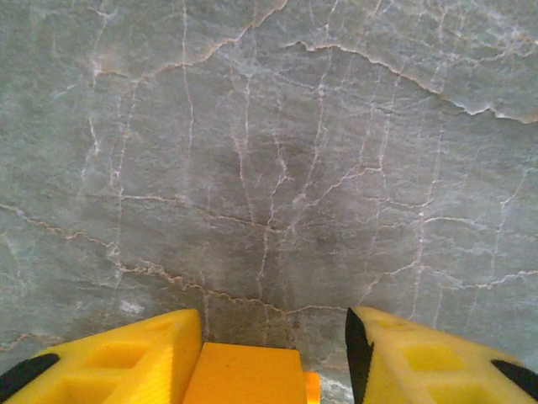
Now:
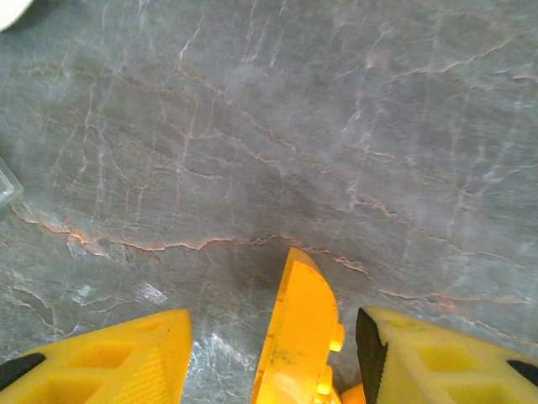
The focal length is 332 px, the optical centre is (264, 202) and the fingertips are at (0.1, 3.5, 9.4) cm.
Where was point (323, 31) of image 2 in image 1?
[18, 31]
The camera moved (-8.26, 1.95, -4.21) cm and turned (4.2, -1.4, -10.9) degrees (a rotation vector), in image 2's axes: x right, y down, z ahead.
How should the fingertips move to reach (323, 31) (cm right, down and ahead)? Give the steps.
Same point in image 1: (18, 31)
Lens distortion: small
With the camera's turn undone = (18, 31) rotated by (-4.2, 1.4, 10.9) degrees = (72, 23)
Disparity in x = 72 - 323 = -251 px
Pixels from centre = 72 - 264 = -192 px
Depth = (focal length × move right - pixels from centre × move ahead) / disparity = (332 × (-8.26) - (-192) × (-4.21)) / (-251) = (-2742.32 - 808.32) / (-251) = -3550.64 / (-251) = 14.1 cm
Right of the camera = (x - centre x) × depth / focal length = (323 - 264) × 14.1 / 332 = 2.5 cm
Down from the camera = (y - centre y) × depth / focal length = (31 - 202) × 14.1 / 332 = -7.3 cm
From the fingertips = (right, down, depth) - fingertips = (2.5, -7.3, 14.1) - (0.1, 3.5, 9.4) = (2.4, -10.8, 4.7) cm
If I closed now, would that point be between the fingertips? no
